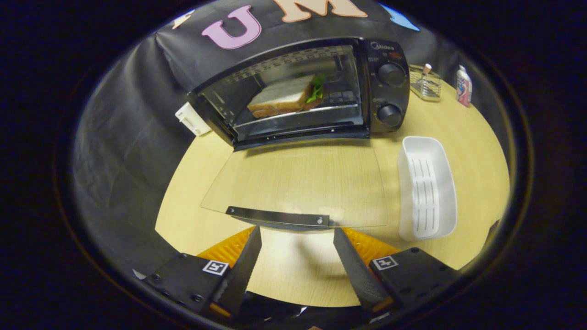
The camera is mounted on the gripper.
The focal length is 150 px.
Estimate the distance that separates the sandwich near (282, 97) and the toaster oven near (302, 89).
1.4 inches.
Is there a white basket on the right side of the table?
Yes, there is.
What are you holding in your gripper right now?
The gripper doesn't appear to be holding anything.
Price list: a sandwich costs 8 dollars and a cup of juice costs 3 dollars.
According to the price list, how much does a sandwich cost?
A sandwich costs 8 dollars.
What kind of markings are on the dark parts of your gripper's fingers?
Black-and-white square markers
